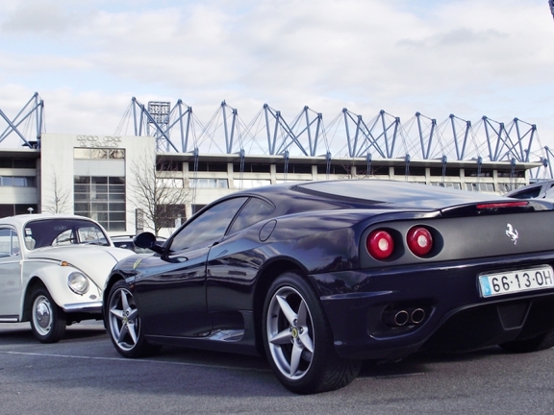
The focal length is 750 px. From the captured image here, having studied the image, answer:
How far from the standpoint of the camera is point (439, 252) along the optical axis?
3.87 meters

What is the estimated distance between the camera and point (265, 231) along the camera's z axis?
14.8ft

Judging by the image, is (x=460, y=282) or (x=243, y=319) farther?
(x=243, y=319)

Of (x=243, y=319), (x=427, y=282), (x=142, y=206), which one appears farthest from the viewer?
(x=142, y=206)

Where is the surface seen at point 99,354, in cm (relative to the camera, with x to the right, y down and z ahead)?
(-154, 128, 653)

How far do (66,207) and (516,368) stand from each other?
244 ft

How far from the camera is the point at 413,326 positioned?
12.5 feet

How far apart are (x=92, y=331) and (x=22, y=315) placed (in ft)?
4.19

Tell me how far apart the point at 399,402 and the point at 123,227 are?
74941mm

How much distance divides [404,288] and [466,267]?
14.4 inches

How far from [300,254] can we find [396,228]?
554mm

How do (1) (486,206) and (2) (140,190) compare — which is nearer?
(1) (486,206)

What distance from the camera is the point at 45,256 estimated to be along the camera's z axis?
27.8 feet

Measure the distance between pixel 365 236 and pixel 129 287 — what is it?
112 inches

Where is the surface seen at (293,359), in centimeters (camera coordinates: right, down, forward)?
(9, 84, 414)

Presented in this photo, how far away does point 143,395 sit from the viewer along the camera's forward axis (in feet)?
14.5

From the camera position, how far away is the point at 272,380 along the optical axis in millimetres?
4629

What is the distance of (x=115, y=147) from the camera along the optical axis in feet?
256

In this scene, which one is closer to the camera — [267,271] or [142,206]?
[267,271]

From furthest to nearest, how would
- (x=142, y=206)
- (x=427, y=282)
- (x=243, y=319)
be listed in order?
1. (x=142, y=206)
2. (x=243, y=319)
3. (x=427, y=282)

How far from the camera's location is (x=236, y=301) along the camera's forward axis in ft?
15.3

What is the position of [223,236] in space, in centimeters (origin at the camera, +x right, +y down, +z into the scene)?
(-36, 20, 511)

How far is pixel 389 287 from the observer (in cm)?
373
